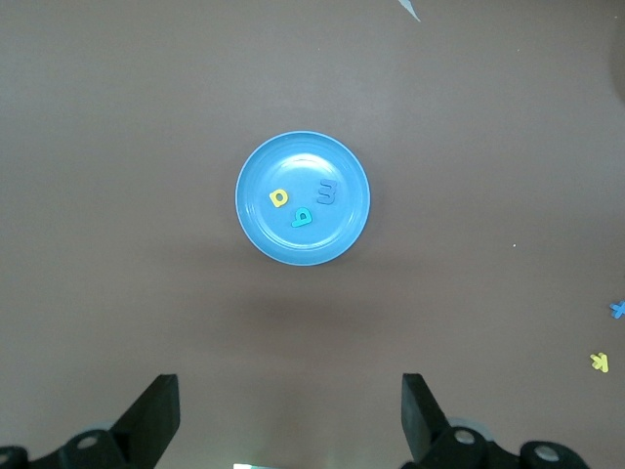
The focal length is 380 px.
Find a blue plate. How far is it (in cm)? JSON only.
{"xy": [303, 198], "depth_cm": 57.3}
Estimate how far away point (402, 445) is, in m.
0.653
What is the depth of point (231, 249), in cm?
59.4
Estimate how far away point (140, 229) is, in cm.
58.8
